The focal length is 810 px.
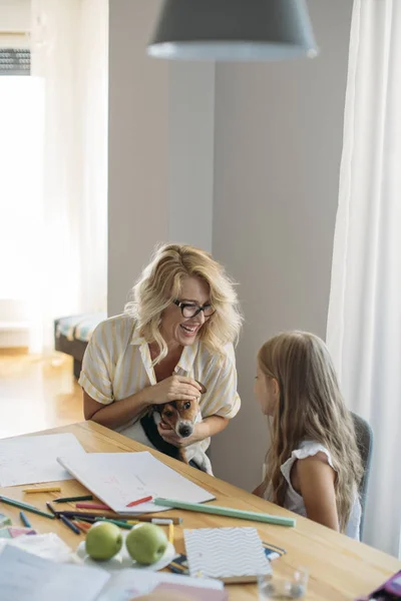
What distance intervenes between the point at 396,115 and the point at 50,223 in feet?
13.8

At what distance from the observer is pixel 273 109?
3.04m

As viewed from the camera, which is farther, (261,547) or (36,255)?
(36,255)

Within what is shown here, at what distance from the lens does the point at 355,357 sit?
2.62 m

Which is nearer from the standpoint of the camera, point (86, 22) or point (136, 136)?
point (136, 136)

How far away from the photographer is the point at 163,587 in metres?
1.42

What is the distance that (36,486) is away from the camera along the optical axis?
6.32 ft

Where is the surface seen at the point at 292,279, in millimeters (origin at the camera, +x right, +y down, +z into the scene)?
(343, -77, 3031)

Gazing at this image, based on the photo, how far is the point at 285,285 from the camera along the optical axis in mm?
3064

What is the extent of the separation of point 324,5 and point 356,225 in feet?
2.65

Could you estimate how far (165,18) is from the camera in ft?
4.56

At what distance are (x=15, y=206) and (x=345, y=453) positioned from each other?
493 cm

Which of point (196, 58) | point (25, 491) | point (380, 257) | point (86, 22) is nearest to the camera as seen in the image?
point (196, 58)

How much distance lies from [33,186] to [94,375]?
4.18 metres

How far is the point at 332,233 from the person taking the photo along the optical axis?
9.35 ft

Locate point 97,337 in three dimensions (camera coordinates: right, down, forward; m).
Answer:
(-0.32, 0.11, 2.50)

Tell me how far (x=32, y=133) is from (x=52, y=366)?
1.82 metres

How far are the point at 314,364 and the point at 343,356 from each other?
0.68 metres

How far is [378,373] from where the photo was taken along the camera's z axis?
259cm

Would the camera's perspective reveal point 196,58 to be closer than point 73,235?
Yes

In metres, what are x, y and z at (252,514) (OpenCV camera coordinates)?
(0.11, 0.46, 1.75)

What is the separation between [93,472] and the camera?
77.9 inches

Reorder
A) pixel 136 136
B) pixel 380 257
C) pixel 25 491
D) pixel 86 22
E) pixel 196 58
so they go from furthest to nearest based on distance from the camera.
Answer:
1. pixel 86 22
2. pixel 136 136
3. pixel 380 257
4. pixel 25 491
5. pixel 196 58
